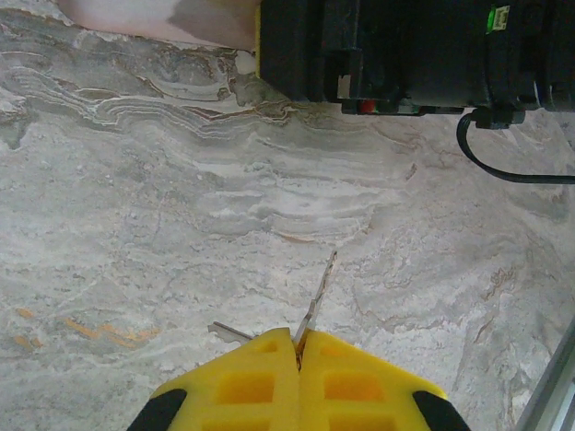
- more distant of the spot at pixel (57, 122) / the spot at pixel (47, 370): the spot at pixel (57, 122)
- more distant of the spot at pixel (487, 75) / the spot at pixel (162, 317): the spot at pixel (162, 317)
- more distant of the spot at pixel (329, 336) / the spot at pixel (121, 242): the spot at pixel (121, 242)
- the spot at pixel (211, 25) camera distance: 0.167 m
